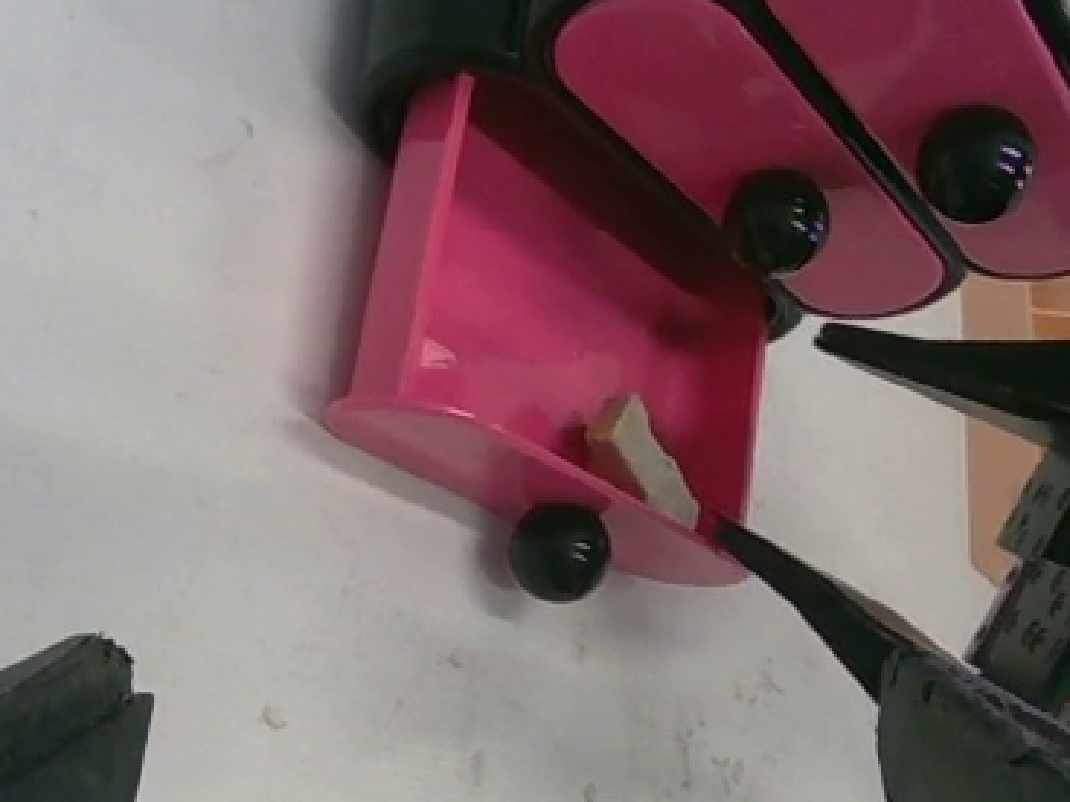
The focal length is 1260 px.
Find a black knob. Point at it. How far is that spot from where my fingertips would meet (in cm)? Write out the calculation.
Where the fingertips would meet: pixel (502, 667), depth ≈ 14.9 cm
Black knob: pixel (975, 152), depth ≈ 32.0 cm
Ahead = object depth - fingertip depth = 32.0 - 14.9 = 17.1 cm
Right of the fingertips ≈ 11.5 cm
Down from the fingertips ≈ -11.2 cm
Straight-line distance = √(ahead² + right² + down²) = √(17.1² + 11.5² + (-11.2)²) = 23.5 cm
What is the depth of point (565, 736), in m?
0.407
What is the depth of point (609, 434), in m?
0.395
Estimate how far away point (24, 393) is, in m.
0.270
